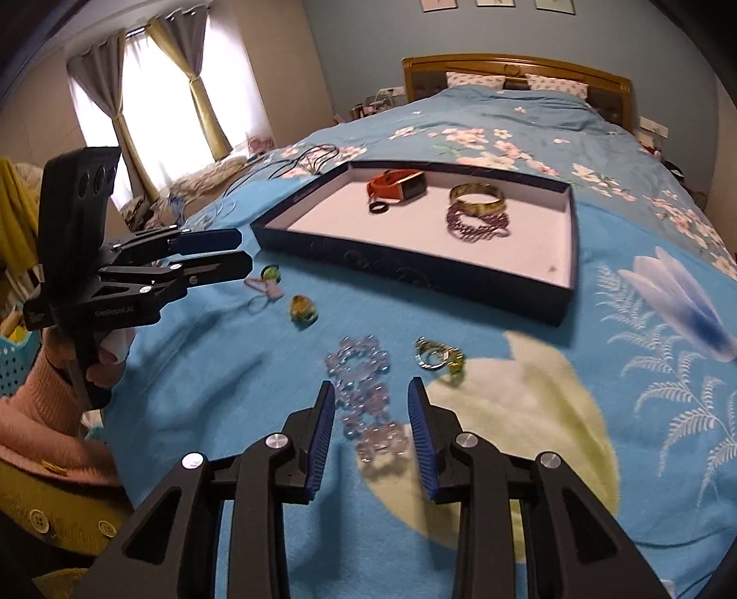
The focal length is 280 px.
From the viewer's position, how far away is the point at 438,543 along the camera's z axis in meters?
0.092

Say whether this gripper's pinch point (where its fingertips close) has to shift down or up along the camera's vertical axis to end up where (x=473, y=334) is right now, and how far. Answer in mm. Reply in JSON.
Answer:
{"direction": "up", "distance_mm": 27}

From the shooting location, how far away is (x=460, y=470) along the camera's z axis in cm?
6.9

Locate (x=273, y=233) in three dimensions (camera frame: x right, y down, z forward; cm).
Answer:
(-9.4, -8.3, 25.6)

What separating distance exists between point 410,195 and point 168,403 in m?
0.312

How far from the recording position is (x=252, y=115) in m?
1.934

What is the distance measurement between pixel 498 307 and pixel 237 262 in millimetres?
168

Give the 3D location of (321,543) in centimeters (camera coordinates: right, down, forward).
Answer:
(-2.2, 10.4, 10.0)

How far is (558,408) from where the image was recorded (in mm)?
119

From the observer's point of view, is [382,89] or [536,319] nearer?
[536,319]

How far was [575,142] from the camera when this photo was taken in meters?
0.703

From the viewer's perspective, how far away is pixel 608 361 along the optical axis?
0.125 meters

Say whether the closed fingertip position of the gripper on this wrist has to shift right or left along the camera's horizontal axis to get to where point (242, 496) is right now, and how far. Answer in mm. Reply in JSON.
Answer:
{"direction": "left", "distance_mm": 32}

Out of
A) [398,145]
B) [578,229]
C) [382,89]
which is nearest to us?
[578,229]

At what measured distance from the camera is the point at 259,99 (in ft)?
5.778

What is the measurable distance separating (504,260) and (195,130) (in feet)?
9.086

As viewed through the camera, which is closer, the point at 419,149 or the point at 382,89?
the point at 419,149

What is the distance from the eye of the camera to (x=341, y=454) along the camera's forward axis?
0.430 feet

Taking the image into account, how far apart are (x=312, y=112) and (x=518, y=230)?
113.65 inches

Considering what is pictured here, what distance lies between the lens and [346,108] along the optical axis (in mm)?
2316

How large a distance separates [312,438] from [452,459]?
0.142 feet

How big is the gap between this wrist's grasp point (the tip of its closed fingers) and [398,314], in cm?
7.3

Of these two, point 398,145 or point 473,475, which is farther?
point 398,145

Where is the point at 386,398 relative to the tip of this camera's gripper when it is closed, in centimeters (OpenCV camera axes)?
(0.8, 0.6, 1.9)

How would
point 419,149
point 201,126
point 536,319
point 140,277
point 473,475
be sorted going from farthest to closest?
point 201,126, point 419,149, point 536,319, point 140,277, point 473,475

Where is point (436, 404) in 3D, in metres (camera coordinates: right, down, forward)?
(0.035, 0.044, 0.140)

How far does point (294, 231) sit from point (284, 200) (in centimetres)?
9.8
